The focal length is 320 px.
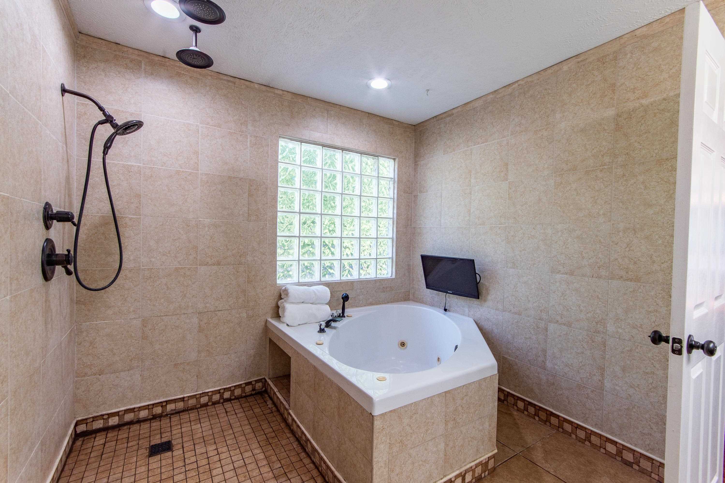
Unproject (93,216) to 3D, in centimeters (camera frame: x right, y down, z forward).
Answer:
(-170, -16, 203)

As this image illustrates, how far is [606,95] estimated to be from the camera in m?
1.94

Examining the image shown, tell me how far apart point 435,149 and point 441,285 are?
4.37ft

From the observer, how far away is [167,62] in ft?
7.34

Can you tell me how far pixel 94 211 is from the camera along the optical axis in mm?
2037

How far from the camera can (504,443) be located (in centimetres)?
204

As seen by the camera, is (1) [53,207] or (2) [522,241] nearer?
(1) [53,207]

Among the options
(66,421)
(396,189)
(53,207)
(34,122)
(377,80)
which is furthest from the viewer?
(396,189)

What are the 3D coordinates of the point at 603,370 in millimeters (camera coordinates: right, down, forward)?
(1451, 776, 1940)

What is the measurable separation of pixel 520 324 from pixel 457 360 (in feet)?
2.77

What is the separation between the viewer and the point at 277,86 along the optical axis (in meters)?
2.60

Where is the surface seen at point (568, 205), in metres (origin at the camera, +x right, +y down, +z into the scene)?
(1.35, -0.24, 2.11)

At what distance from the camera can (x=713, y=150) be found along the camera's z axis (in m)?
1.23

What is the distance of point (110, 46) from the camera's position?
2.05m

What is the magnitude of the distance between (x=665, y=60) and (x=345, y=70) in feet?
6.12

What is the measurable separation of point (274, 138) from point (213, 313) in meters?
1.47

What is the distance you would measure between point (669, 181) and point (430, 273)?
1791 millimetres

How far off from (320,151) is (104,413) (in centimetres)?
249

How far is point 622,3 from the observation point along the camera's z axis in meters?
1.60

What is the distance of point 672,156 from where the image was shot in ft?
5.52

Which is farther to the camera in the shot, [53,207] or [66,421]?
[66,421]

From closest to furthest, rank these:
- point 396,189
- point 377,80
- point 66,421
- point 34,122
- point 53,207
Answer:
point 34,122 → point 53,207 → point 66,421 → point 377,80 → point 396,189

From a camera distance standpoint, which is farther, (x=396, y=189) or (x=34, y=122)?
(x=396, y=189)
